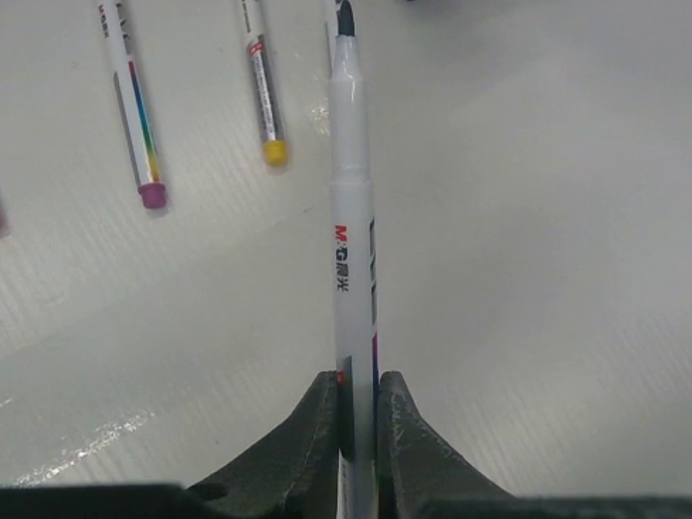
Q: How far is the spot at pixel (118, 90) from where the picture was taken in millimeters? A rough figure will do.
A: 238 mm.
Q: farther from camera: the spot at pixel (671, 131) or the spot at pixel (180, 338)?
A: The spot at pixel (671, 131).
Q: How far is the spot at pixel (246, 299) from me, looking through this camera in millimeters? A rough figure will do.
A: 234 mm.
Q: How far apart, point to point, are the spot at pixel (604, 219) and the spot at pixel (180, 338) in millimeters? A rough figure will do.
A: 211 mm.
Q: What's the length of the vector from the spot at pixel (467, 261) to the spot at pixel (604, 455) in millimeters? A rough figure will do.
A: 112 mm.
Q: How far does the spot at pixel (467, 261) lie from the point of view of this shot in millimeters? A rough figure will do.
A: 255 mm.
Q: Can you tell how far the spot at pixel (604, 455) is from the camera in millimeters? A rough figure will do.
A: 245 mm.
